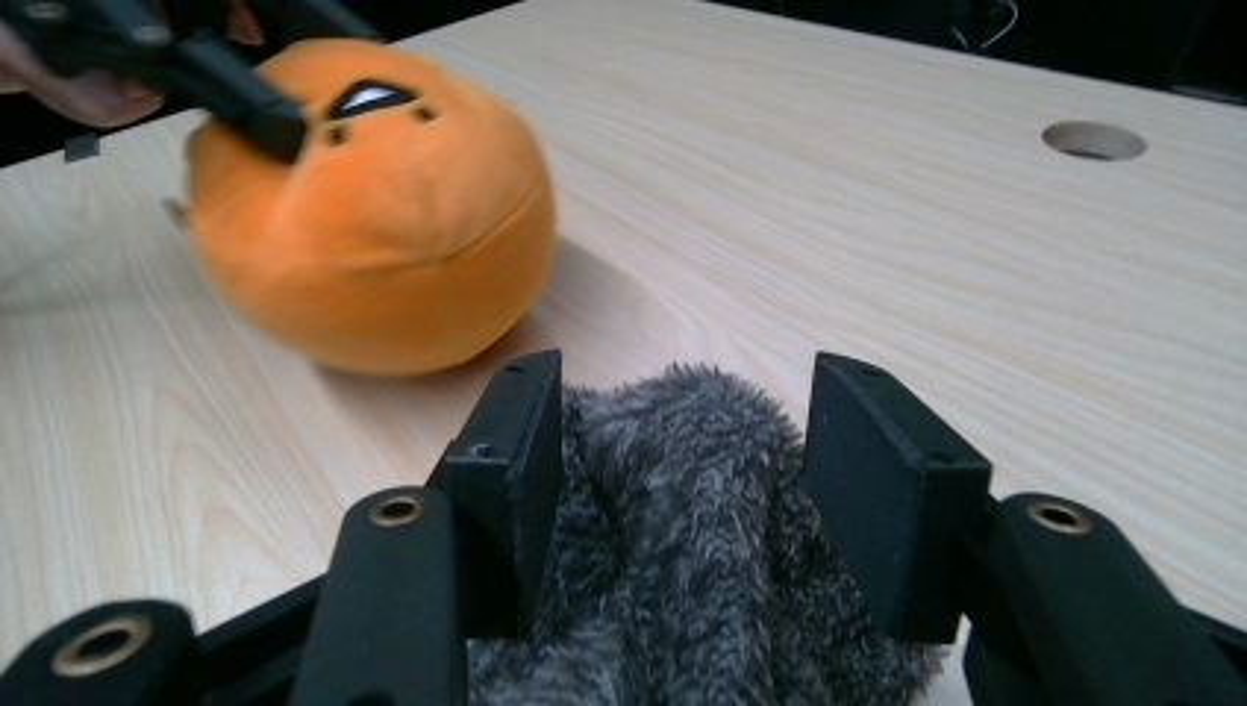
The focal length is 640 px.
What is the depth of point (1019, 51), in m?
1.526
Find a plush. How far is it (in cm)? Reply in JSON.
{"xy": [374, 245], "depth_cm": 18.9}
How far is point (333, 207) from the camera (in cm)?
18.6
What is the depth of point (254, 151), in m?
0.200
